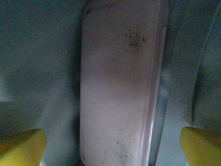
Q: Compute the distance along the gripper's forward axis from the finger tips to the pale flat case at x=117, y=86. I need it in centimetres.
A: The pale flat case at x=117, y=86 lies ahead of the gripper tips, along the gripper axis, by 0.6 centimetres.
